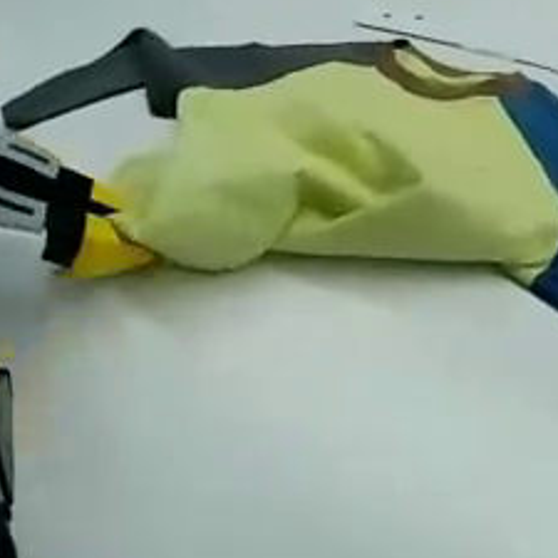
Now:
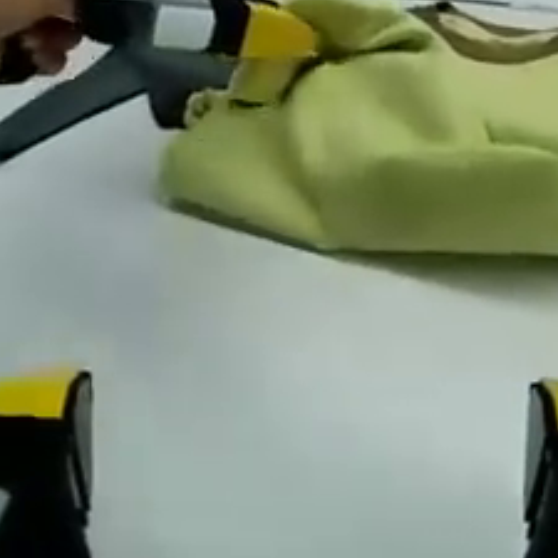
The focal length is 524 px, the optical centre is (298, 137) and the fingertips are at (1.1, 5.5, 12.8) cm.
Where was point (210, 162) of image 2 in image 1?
[152, 168]
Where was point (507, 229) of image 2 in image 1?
[387, 237]
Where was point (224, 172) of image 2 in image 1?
[162, 177]
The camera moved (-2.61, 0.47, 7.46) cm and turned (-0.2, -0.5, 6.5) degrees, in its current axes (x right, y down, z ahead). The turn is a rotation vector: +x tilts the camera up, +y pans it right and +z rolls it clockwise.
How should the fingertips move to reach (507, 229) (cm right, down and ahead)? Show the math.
Same point in image 1: (387, 237)
Lens distortion: too large to triangulate
Estimated depth ≈ 17.7 cm
Right of the camera ≈ 7.5 cm
Down from the camera ≈ 3.3 cm
From the fingertips = (right, down, depth) - fingertips = (7.5, 3.3, 17.7) - (1.1, 5.5, 12.8) = (6.4, -2.2, 4.9) cm
Between the fingers? no
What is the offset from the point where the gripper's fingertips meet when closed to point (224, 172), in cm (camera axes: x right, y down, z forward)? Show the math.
Same point in image 1: (162, 177)
Lens distortion: too large to triangulate
Estimated depth ≈ 25.8 cm
Right of the camera = (x - centre x) · depth / focal length = (224 - 298) · 25.8 / 524 = -3.6 cm
Down from the camera = (y - centre y) · depth / focal length = (172 - 137) · 25.8 / 524 = 1.7 cm
From the fingertips = (right, down, depth) - fingertips = (-3.6, 1.7, 25.8) - (1.1, 5.5, 12.8) = (-4.7, -3.8, 13.0) cm
Between the fingers? no
